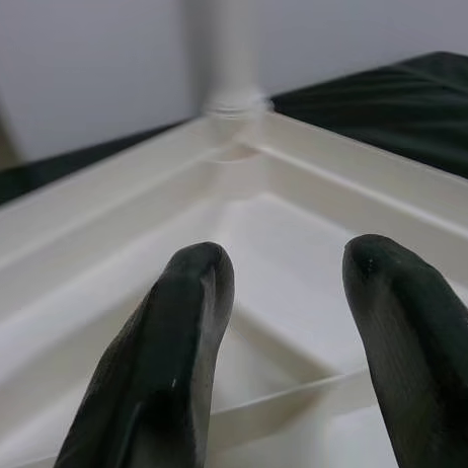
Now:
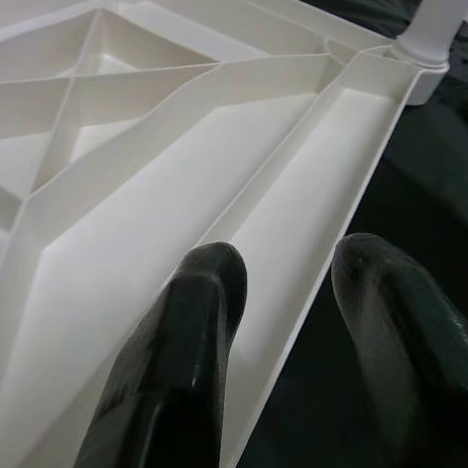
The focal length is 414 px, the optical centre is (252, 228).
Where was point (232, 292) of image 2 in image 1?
on the gripper
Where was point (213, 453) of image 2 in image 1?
on the gripper
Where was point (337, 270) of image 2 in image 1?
on the gripper
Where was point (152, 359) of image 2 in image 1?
on the gripper
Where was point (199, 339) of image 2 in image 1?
on the gripper
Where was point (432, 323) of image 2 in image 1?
on the gripper
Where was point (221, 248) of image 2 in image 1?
on the gripper
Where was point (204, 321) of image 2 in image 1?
on the gripper
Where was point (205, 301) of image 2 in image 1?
on the gripper
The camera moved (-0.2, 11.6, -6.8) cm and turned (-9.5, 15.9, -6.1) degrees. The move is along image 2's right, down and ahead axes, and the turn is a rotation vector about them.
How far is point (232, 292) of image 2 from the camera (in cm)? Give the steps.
Same point in image 1: it moves with the camera, so can't triangulate
Depth ≈ 8.0 cm
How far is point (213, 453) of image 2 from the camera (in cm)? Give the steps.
Same point in image 1: it moves with the camera, so can't triangulate
Depth ≈ 6.4 cm
